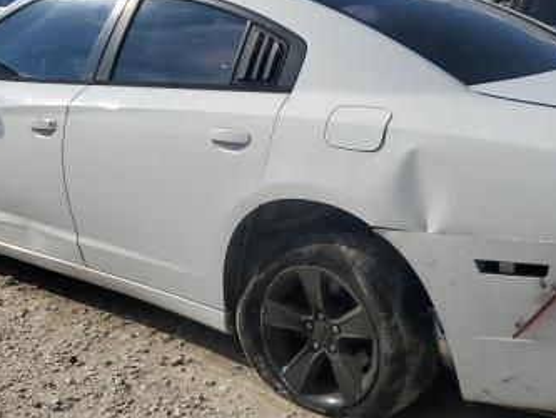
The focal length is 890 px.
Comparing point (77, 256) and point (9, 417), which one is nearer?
point (9, 417)

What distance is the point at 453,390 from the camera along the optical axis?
339 centimetres

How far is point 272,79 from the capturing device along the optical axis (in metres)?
3.18

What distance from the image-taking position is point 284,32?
10.5 feet

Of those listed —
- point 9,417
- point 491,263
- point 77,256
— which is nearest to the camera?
point 491,263

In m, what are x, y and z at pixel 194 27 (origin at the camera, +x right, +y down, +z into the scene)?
(-0.32, -0.71, 3.50)

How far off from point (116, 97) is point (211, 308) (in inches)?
36.7

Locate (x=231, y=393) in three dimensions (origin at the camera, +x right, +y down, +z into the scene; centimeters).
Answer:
(-18, 70, 340)

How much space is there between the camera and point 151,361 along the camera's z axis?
3.69m

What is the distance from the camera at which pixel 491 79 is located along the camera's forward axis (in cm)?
294

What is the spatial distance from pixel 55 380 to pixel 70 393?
142mm

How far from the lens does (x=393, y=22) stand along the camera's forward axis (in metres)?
3.20

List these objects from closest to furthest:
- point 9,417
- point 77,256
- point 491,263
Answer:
point 491,263, point 9,417, point 77,256

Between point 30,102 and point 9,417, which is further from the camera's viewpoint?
point 30,102

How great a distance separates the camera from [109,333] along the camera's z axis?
13.0ft

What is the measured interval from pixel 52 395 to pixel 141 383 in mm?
333

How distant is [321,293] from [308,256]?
0.14 meters

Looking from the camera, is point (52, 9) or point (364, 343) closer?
point (364, 343)

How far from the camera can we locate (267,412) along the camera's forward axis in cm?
326

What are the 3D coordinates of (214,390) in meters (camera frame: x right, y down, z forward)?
(-0.24, 0.69, 3.44)

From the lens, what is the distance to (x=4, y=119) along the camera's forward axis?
4065mm

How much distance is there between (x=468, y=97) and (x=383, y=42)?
41 cm

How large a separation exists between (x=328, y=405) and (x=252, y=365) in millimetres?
361
